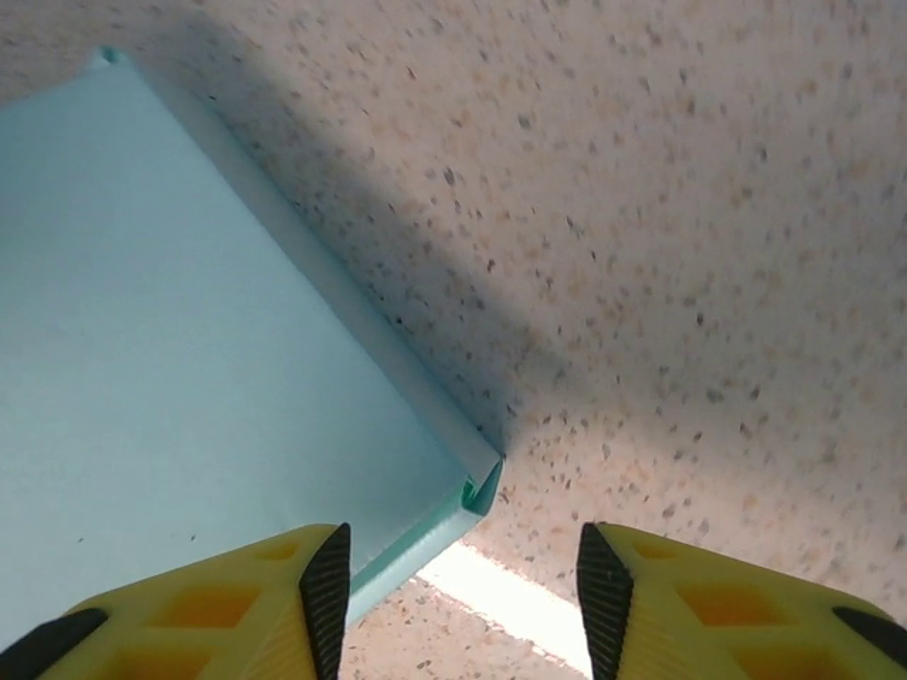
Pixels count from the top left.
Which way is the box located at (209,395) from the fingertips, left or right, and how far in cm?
Close to 6.0 cm to the left.

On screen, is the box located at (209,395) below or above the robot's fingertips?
In the picture, the box located at (209,395) is above the robot's fingertips.

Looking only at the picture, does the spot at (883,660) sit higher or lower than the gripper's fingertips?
The spot at (883,660) is lower in the picture.

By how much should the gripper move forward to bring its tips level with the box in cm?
4.3 cm from the fingertips.

